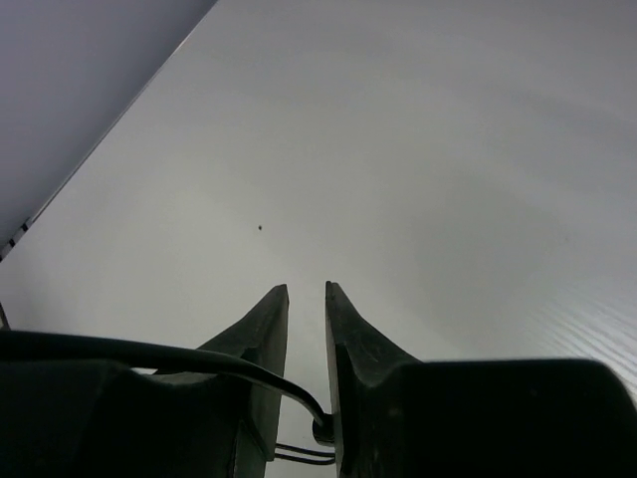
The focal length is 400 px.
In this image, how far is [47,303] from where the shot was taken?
1.544ft

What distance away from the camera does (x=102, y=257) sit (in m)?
0.459

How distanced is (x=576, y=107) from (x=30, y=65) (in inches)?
25.07

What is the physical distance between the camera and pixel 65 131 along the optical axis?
0.585 m

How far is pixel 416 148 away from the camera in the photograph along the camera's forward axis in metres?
0.333

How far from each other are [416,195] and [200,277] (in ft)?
0.712

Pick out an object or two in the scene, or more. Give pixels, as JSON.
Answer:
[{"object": "thin cord", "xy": [200, 355]}]

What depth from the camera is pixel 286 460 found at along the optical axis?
284mm

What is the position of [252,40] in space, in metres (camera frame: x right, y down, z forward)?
(-0.086, -0.254, 0.492)

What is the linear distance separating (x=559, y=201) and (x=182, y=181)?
37.0cm

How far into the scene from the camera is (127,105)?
618 mm

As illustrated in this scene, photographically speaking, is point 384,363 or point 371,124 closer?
point 384,363

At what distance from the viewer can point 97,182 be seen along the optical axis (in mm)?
521

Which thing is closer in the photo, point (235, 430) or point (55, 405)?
point (55, 405)

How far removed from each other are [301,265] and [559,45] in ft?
0.907

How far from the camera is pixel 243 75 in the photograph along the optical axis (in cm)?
47.3

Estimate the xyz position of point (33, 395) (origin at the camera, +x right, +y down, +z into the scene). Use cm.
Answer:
(-2.4, 1.3, 3.2)

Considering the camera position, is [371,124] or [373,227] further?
[371,124]
